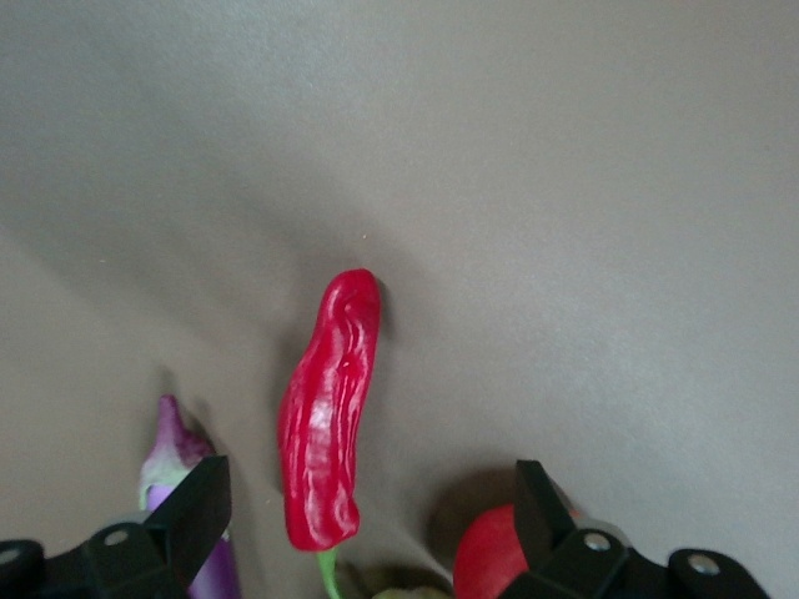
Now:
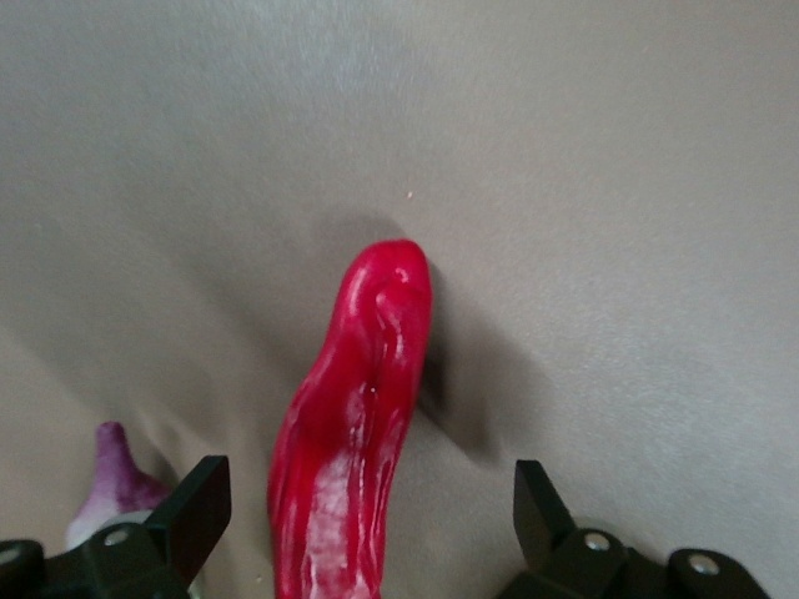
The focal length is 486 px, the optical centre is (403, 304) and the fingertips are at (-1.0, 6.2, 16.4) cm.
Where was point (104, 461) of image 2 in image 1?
[164, 420]
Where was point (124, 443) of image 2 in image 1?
[176, 409]
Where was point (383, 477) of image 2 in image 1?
[353, 419]
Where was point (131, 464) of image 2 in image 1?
[181, 423]
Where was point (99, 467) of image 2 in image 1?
[161, 424]
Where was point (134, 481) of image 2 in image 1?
[185, 433]
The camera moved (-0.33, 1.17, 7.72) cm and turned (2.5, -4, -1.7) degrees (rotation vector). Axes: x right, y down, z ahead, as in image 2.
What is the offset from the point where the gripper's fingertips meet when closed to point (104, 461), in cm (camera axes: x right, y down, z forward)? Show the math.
Same point in image 1: (164, 420)
Lens distortion: small
Corrected for the turn = (164, 420) rotated by (-2.5, 4, 1.7) degrees = (199, 432)
Disparity in x = 199 - 104 = 95 px
Pixels from centre = 199 - 403 = -204 px
Depth = (focal length · move right - pixels from centre · move ahead) / disparity = (486 · (-0.33) - (-204) · 7.72) / 95 = (-160.38 - (-1574.88)) / 95 = 1414.5 / 95 = 14.9 cm
Right of the camera = (x - centre x) · depth / focal length = (104 - 403) · 14.9 / 486 = -9.2 cm
Down from the camera = (y - centre y) · depth / focal length = (461 - 304) · 14.9 / 486 = 4.8 cm
From the fingertips = (right, down, depth) - fingertips = (-9.2, 4.8, 14.9) - (-1.0, 6.2, 16.4) = (-8.2, -1.4, -1.5) cm
Would the fingertips close on that exact spot? no
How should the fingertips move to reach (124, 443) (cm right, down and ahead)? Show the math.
Same point in image 1: (176, 409)
Lens distortion: small
Corrected for the turn = (176, 409) rotated by (-2.5, 4, 1.7) degrees = (211, 422)
Disparity in x = 211 - 124 = 87 px
Pixels from centre = 211 - 403 = -192 px
Depth = (focal length · move right - pixels from centre · move ahead) / disparity = (486 · (-0.33) - (-192) · 7.72) / 87 = (-160.38 - (-1482.24)) / 87 = 1321.86 / 87 = 15.2 cm
Right of the camera = (x - centre x) · depth / focal length = (124 - 403) · 15.2 / 486 = -8.7 cm
Down from the camera = (y - centre y) · depth / focal length = (443 - 304) · 15.2 / 486 = 4.3 cm
From the fingertips = (right, down, depth) - fingertips = (-8.7, 4.3, 15.2) - (-1.0, 6.2, 16.4) = (-7.7, -1.9, -1.2) cm
Would the fingertips close on that exact spot? no
